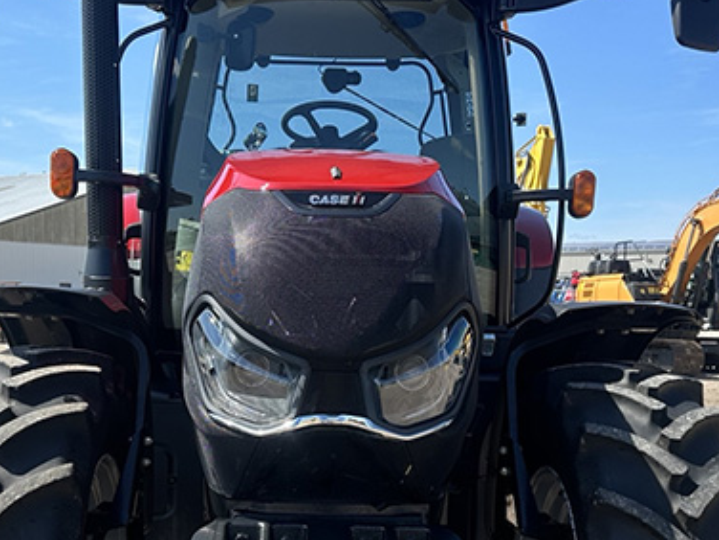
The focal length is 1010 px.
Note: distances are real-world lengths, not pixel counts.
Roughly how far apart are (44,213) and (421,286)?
4314 cm

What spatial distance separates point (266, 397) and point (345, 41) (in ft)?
5.33

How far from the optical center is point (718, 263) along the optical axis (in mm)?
23190

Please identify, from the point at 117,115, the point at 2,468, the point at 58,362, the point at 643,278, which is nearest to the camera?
the point at 2,468

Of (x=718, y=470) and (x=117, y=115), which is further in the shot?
(x=117, y=115)

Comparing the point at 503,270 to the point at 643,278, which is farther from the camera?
the point at 643,278

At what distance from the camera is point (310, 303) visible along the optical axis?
2.41m

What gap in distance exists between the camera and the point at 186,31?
3.51 metres

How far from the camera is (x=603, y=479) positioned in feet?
8.13

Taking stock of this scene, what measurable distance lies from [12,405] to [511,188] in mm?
1785

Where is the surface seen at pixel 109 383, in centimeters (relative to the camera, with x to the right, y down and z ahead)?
(-73, 33, 290)

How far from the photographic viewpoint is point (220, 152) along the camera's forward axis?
358 centimetres

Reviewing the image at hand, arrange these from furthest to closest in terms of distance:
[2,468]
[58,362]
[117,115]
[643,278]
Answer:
1. [643,278]
2. [117,115]
3. [58,362]
4. [2,468]

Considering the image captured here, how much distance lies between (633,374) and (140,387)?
142 cm

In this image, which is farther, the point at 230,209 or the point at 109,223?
the point at 109,223

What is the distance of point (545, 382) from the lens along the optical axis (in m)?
2.94

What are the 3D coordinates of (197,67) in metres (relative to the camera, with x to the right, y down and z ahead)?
(-0.56, -0.69, 3.53)

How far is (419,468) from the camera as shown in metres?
2.47

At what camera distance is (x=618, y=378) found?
2.81 metres

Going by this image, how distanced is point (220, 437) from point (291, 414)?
7.5 inches

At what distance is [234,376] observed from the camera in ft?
8.07

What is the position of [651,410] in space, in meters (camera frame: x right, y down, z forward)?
(0.74, 0.36, 2.56)

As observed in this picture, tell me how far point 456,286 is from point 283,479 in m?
0.65
